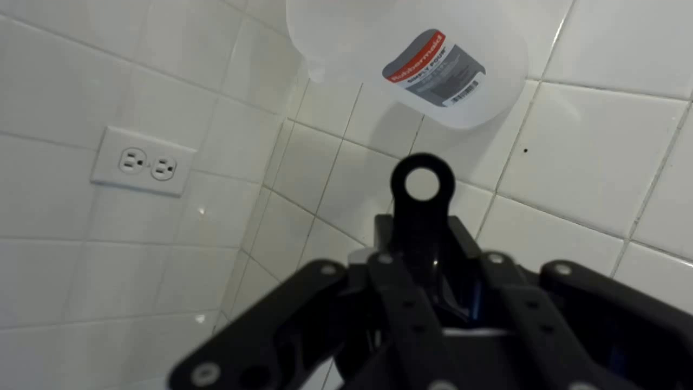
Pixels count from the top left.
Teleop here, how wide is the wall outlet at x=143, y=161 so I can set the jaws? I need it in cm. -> roughly 6.8 cm
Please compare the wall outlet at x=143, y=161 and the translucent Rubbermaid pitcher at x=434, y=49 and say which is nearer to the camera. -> the translucent Rubbermaid pitcher
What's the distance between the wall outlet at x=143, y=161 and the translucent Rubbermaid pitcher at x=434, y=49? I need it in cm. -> roughly 39.7 cm
